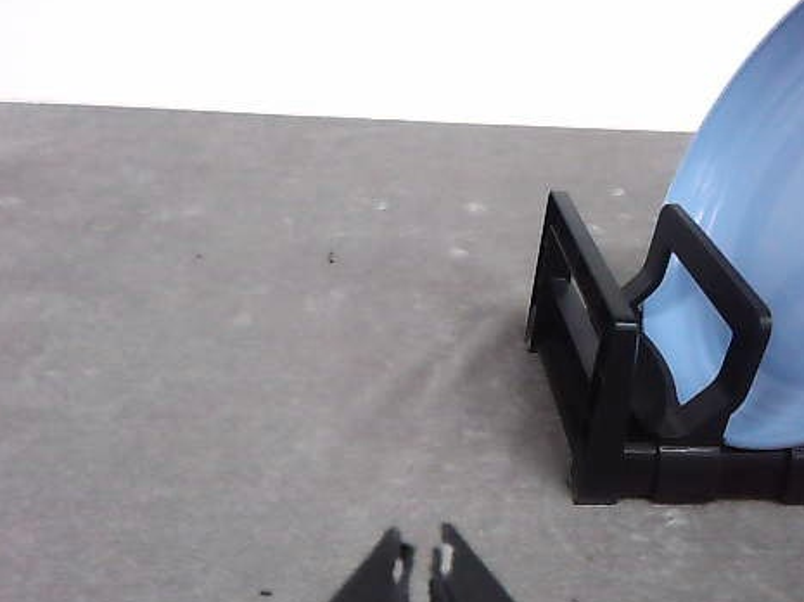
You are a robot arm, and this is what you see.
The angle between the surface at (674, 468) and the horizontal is 79 deg.
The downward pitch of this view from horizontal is 29 deg.
